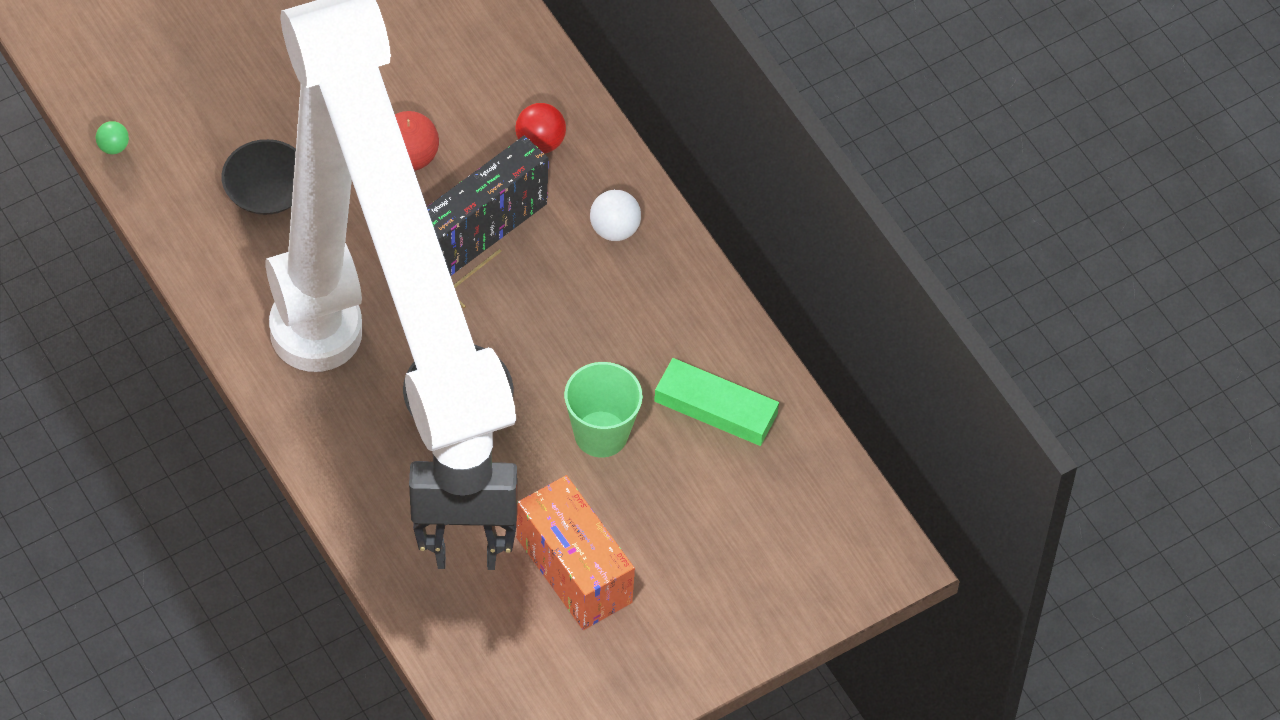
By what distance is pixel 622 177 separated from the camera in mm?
4896

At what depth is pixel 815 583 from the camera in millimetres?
4638

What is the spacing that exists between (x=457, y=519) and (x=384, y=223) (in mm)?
321

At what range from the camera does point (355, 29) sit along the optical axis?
4085 millimetres

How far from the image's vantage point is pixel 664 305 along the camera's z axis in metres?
4.81

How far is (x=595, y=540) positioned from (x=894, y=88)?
1570 millimetres

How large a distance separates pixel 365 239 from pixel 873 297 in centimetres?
56.6

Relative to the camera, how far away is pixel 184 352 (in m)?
5.72

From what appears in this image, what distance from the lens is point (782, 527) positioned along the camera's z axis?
4672mm

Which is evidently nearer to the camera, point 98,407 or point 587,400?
point 587,400

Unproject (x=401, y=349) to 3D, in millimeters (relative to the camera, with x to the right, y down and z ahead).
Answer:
(-260, -11, 4769)

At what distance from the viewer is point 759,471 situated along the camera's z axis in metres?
4.71

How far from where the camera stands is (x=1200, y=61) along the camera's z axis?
19.750 ft

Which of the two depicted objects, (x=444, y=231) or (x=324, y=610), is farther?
(x=324, y=610)

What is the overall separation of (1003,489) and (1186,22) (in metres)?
1.52

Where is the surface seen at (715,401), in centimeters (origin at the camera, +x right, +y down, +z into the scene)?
(8.2, 4.5, 472.0)

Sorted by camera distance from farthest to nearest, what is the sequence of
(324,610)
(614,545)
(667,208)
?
(324,610) → (667,208) → (614,545)

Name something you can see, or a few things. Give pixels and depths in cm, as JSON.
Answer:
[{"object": "box", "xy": [490, 203], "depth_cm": 476.6}]
